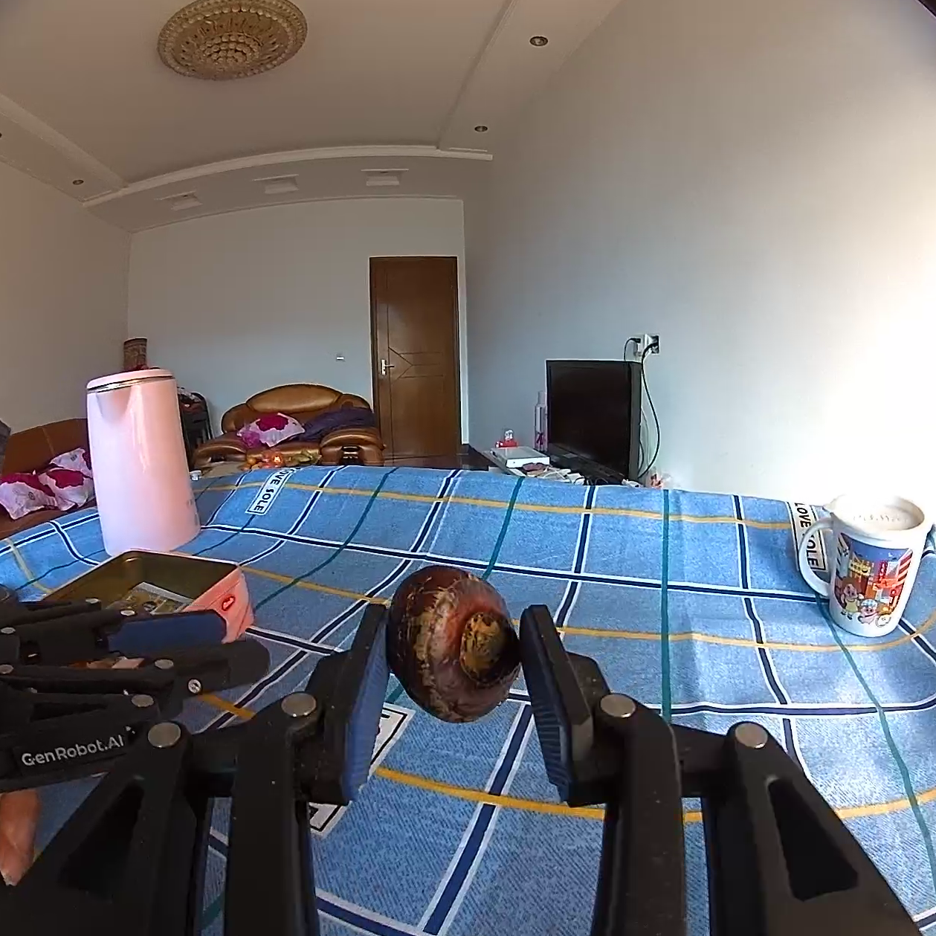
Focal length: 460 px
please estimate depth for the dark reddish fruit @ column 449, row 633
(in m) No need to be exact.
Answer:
0.10
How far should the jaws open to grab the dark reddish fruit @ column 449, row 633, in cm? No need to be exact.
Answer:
3
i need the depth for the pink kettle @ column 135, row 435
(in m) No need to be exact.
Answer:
0.42
